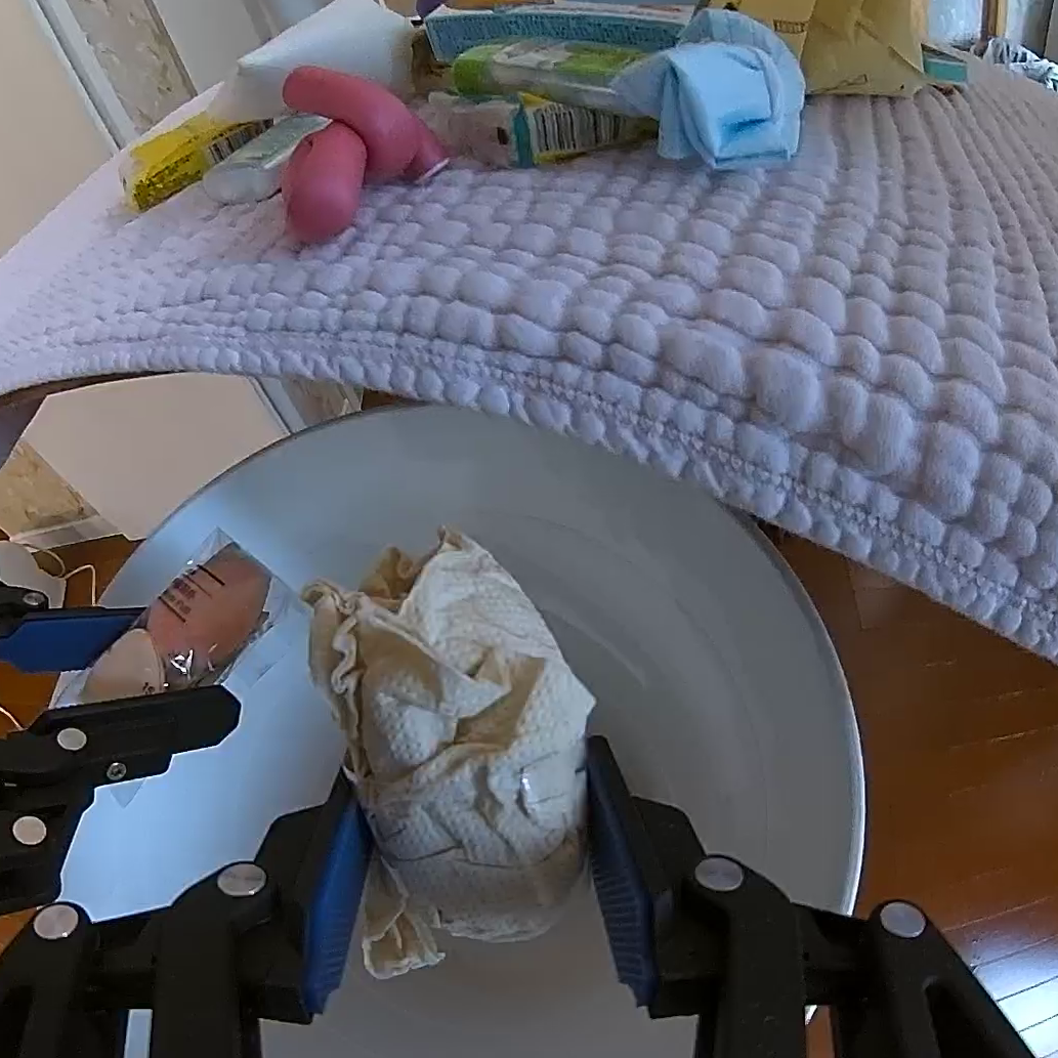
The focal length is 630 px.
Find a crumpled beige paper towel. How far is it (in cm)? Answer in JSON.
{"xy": [461, 697], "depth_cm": 9.1}
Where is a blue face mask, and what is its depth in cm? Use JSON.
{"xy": [727, 93], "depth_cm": 11.1}
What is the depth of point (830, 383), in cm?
9.6
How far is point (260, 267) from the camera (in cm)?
14.9
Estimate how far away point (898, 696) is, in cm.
78.9
